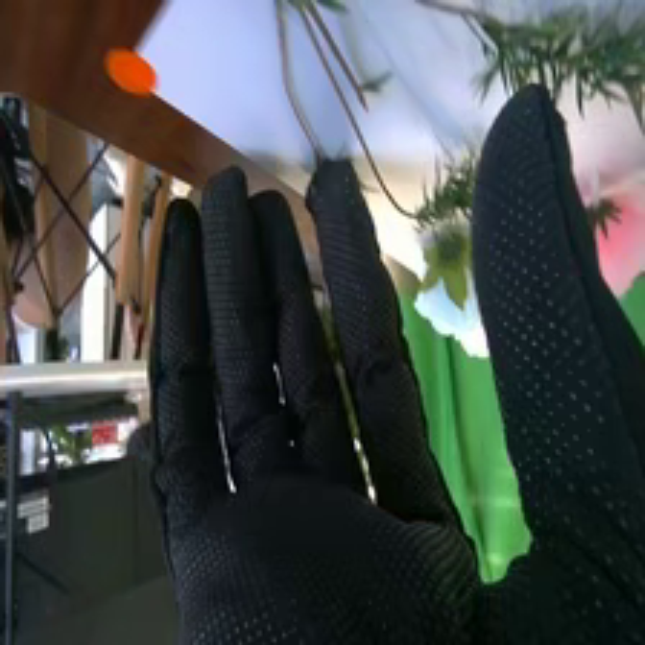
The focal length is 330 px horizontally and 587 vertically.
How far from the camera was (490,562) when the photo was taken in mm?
1220

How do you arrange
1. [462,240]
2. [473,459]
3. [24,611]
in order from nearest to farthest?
[462,240] < [24,611] < [473,459]

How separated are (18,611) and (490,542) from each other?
134.1 centimetres

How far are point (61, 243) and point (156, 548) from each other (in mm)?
503

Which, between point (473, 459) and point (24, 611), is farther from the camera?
point (473, 459)

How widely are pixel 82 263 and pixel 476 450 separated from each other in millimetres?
1366

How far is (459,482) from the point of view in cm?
130.4

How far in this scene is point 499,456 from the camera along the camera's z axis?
1237mm

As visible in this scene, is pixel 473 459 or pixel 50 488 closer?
pixel 50 488

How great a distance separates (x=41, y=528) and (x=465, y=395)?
1309mm

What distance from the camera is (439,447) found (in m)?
1.359

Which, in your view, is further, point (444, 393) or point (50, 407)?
point (444, 393)

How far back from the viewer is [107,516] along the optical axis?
64.1 cm

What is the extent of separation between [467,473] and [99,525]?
1.208 m

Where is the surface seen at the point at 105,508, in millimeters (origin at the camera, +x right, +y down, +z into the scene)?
(-438, 210, 640)

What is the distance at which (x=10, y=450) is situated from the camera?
21.14 inches

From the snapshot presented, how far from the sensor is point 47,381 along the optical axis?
47.5cm

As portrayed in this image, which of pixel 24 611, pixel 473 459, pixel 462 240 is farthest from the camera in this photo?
pixel 473 459

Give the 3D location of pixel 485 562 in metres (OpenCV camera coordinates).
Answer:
(0.605, 0.519, 1.230)

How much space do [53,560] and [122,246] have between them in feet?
1.147

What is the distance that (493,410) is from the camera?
1.263 metres

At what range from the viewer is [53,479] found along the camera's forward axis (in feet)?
1.970

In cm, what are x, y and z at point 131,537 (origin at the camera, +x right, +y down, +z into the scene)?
(-39.9, 24.9, 66.0)
